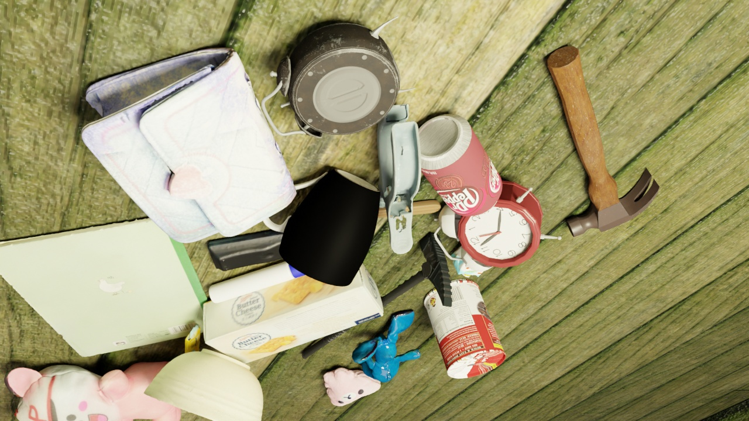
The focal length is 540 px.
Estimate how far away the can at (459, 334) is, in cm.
78.6
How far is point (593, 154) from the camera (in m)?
0.590
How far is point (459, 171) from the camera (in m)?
0.513
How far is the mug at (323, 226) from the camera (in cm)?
54.6
